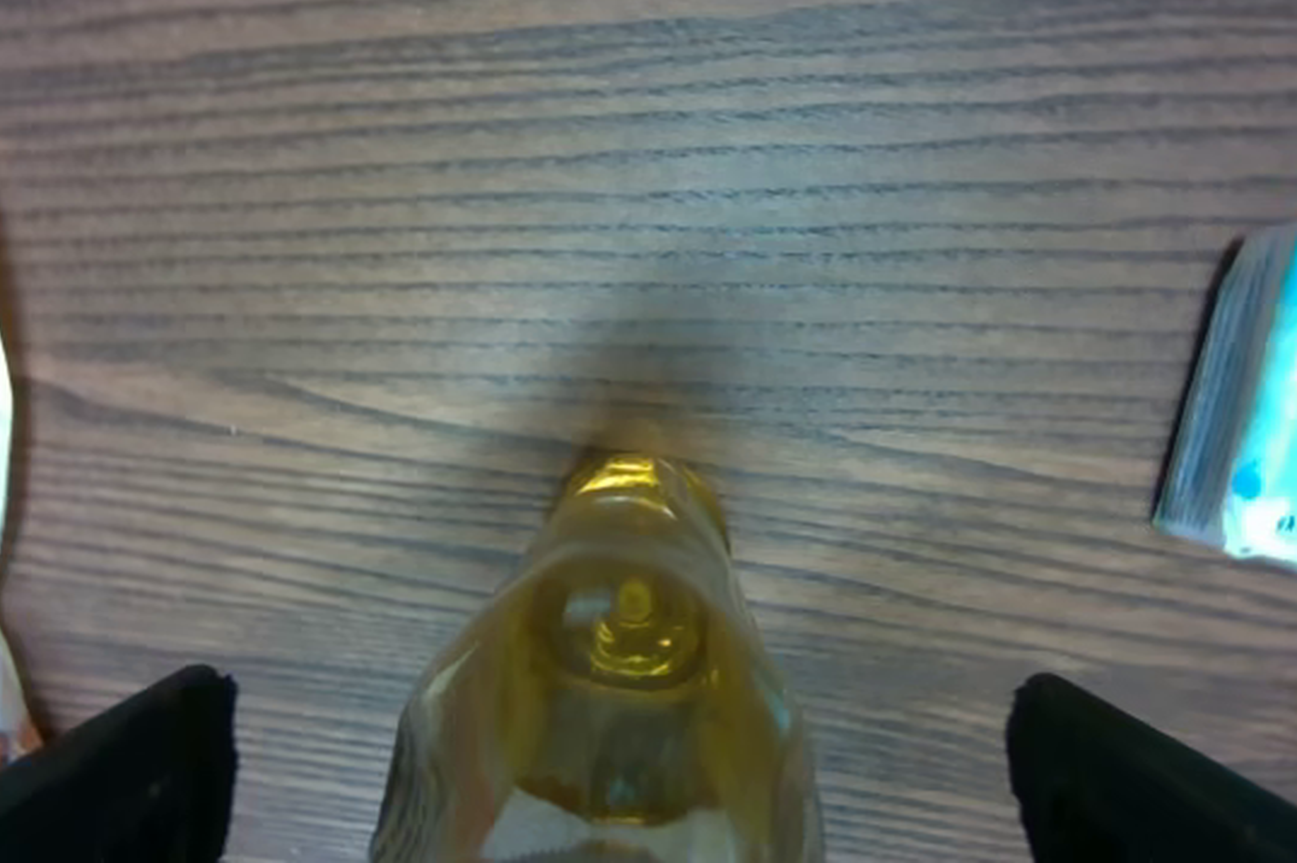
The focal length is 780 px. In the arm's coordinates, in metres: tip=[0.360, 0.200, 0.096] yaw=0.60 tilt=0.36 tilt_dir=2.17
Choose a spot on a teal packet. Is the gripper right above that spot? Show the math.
Teal packet: pixel (1293, 466)
Spot straight below the gripper: (642, 536)
Offset right in the image ≈ 0.139 m
Offset up in the image ≈ 0.022 m
Image right, in the arm's axes = (cos(yaw), sin(yaw)) = (cos(0.60), sin(0.60)) = (0.825, 0.565)
Image up, in the arm's axes = (-sin(yaw), cos(yaw)) = (-0.565, 0.825)
Move = offset right × image right + offset up × image up = 0.139 × (0.825, 0.565) + 0.022 × (-0.565, 0.825) = (0.102, 0.097) m
New position = tip + move = (0.360, 0.200) + (0.102, 0.097) = (0.462, 0.297) m
Distance to move = √(0.102² + 0.097²) = 0.141 m
Lined up (within 0.02 m)? 0.141 ≥ 0.02, so no
